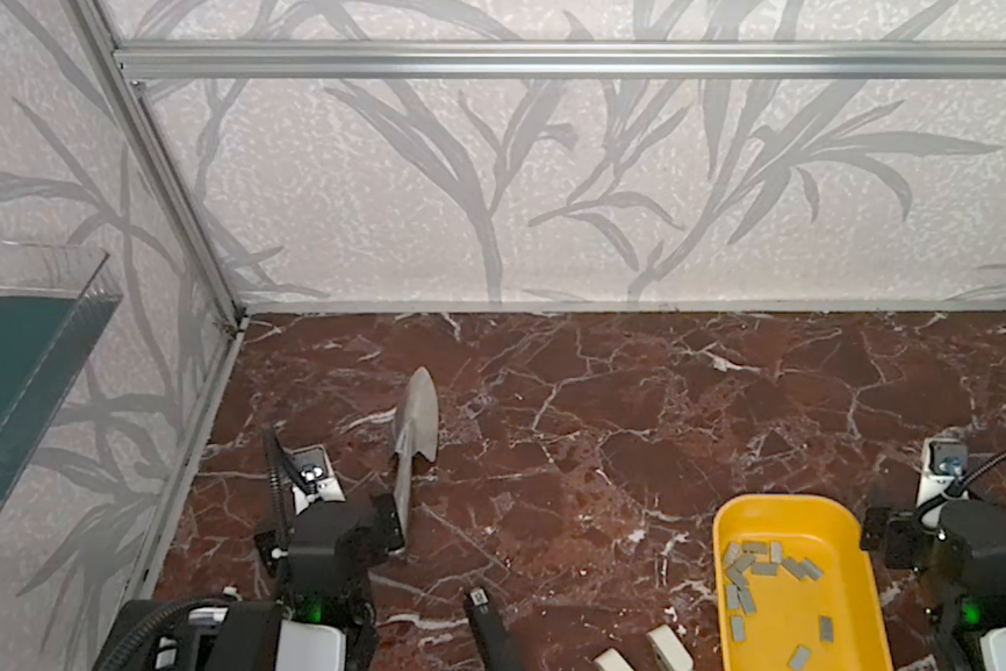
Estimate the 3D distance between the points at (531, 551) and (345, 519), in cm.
29.5
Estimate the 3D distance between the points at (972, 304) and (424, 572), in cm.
88.8
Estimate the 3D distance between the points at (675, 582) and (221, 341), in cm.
76.5
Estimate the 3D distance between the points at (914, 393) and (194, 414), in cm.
98.5
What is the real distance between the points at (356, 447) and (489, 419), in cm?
17.2
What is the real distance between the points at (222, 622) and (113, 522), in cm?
60.0
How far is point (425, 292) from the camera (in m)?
1.265
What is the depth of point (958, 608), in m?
0.747
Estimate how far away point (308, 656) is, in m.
0.639
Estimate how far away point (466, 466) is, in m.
1.069
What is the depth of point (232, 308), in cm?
124.7
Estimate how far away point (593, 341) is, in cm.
120.4
